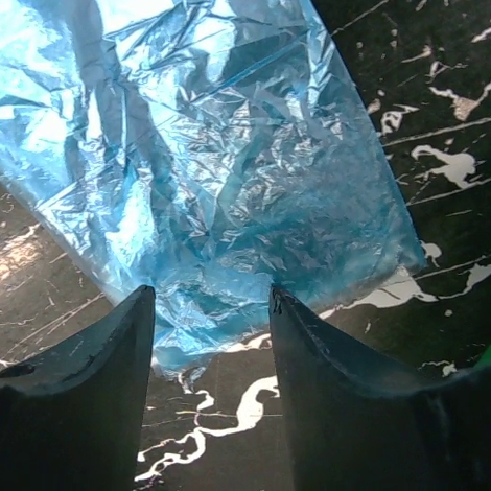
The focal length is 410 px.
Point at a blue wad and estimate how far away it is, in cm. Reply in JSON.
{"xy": [185, 133], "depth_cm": 13.1}
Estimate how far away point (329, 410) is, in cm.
7.3
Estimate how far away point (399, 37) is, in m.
0.115
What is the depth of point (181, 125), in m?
0.131
